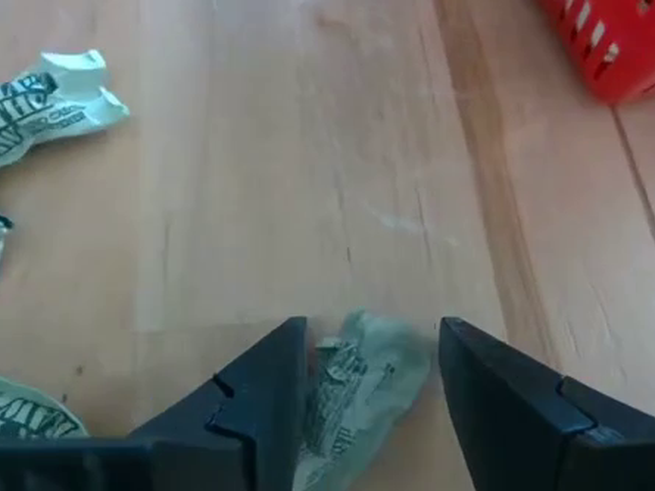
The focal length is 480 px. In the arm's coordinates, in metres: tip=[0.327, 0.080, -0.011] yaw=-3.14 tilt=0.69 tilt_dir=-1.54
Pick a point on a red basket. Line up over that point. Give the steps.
Red basket: pixel (651, 46)
Spot straight below the gripper: (385, 343)
Offset right in the picture ≈ 0.061 m
Offset up in the picture ≈ 0.065 m
Picture right, in the arm's axes = (cos(yaw), sin(yaw)) = (cos(-3.14), sin(-3.14)) = (-1.000, -0.002)
Picture up, in the arm's axes = (-sin(yaw), cos(yaw)) = (0.002, -1.000)
Move = offset right * picture right + offset up * picture up = 0.061 * (-1.000, -0.002) + 0.065 * (0.002, -1.000) = (-0.061, -0.065) m
Goal = tip + move = (0.327, 0.080) + (-0.061, -0.065) = (0.266, 0.015) m
Length of the move = sqrt((-0.061)^2 + (-0.065)^2) = 0.089 m
Lined up to begin with (within 0.02 m)? 0.089 >= 0.02, so no
